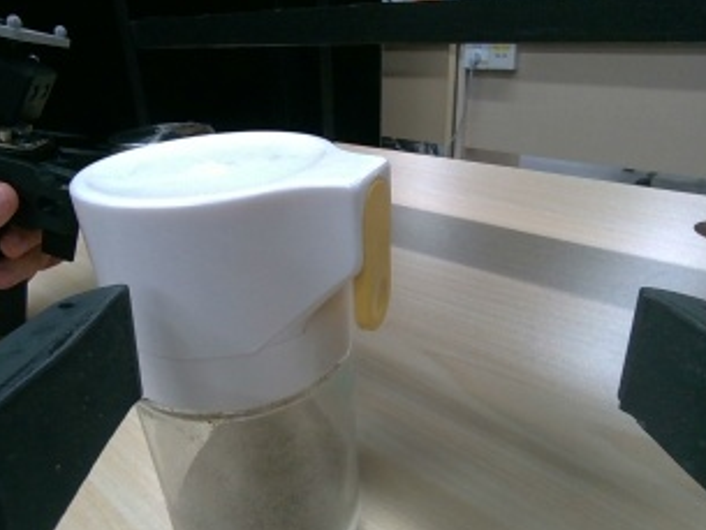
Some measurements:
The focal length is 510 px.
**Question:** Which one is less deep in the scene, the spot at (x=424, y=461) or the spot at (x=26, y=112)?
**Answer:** That would be the spot at (x=424, y=461).

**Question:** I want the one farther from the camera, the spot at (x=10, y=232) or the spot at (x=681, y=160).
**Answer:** The spot at (x=681, y=160) is more distant.

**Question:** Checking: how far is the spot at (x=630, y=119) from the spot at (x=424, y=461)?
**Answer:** About 64.2 inches.

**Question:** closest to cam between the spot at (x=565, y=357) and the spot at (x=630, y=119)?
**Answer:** I'd say the spot at (x=565, y=357).

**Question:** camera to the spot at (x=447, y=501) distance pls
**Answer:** Roughly 7.5 inches from the viewpoint.

